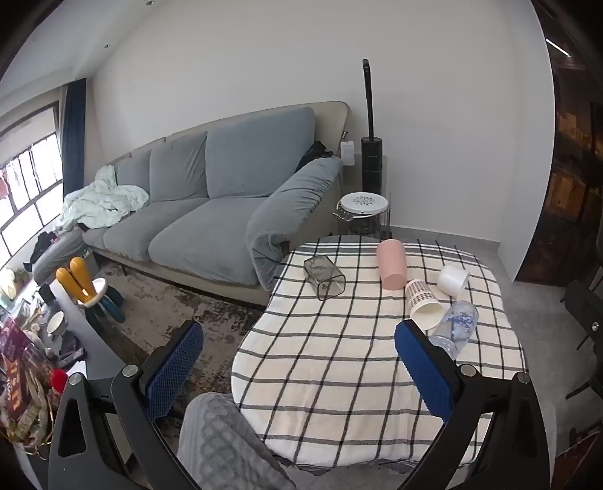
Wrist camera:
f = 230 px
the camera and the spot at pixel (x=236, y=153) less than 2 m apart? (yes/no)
Yes.
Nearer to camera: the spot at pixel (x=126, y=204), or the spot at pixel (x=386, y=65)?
Closer: the spot at pixel (x=386, y=65)
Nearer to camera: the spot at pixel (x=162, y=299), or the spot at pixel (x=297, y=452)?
The spot at pixel (x=297, y=452) is nearer the lens.
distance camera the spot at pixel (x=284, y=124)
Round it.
About 1.1 m from the camera.
